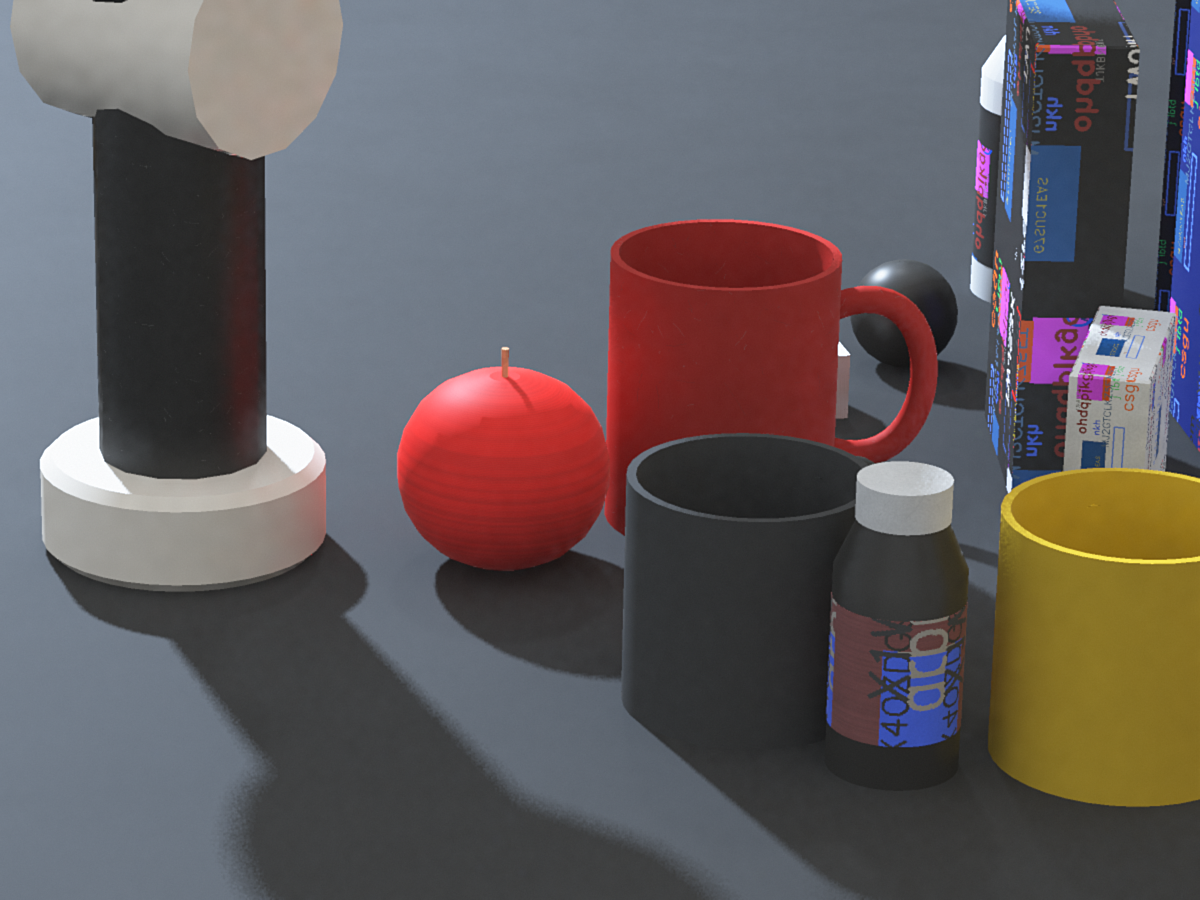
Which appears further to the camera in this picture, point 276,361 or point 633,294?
point 276,361

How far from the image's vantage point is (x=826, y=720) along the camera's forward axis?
135.8 centimetres

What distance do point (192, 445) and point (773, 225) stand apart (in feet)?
0.763

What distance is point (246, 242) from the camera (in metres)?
1.472

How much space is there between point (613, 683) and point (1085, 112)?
283 millimetres

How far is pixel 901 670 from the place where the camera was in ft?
4.359

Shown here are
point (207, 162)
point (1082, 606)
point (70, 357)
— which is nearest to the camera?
point (1082, 606)

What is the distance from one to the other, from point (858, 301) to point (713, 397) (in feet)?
0.228

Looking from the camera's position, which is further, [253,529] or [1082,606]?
[253,529]

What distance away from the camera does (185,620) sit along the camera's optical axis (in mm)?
1460

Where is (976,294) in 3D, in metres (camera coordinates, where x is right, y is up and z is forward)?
(0.159, 0.065, 1.807)

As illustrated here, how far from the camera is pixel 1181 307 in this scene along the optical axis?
5.425ft

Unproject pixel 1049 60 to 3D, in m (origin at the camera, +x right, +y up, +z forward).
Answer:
(0.159, 0.138, 1.522)

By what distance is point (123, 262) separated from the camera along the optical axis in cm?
146.6

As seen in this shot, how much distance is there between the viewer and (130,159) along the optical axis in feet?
4.761

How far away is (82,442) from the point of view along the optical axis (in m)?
1.520

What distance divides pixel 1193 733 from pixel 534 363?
0.454 meters
